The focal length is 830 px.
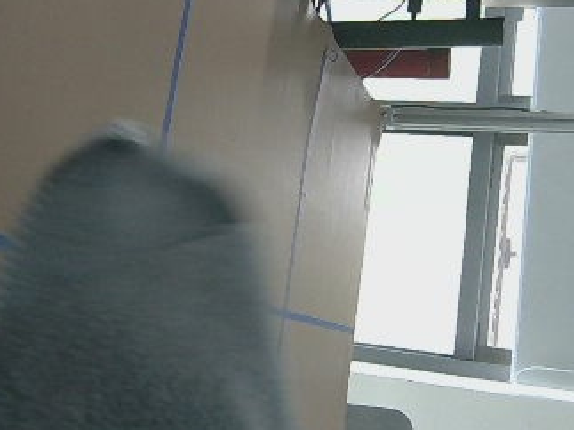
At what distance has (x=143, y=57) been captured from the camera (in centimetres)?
67.7

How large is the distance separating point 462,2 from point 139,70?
0.744 metres

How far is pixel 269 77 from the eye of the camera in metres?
0.961

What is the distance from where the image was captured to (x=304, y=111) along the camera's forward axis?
110.3 centimetres

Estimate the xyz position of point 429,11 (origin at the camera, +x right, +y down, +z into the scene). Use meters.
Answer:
(0.230, -0.330, 1.340)

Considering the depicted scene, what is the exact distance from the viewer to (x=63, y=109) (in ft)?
1.890

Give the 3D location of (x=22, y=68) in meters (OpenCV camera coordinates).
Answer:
(-0.172, -0.095, 0.529)

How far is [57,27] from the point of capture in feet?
1.840

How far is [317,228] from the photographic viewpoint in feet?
3.946

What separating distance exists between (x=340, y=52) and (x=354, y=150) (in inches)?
7.47

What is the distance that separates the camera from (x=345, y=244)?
1.368 meters

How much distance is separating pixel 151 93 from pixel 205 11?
0.130 meters

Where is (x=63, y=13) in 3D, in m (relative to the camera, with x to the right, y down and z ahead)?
(-0.155, -0.140, 0.566)

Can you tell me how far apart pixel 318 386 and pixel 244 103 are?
543 mm

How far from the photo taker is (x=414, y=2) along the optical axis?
1.246 m

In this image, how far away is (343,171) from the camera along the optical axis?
132.0cm
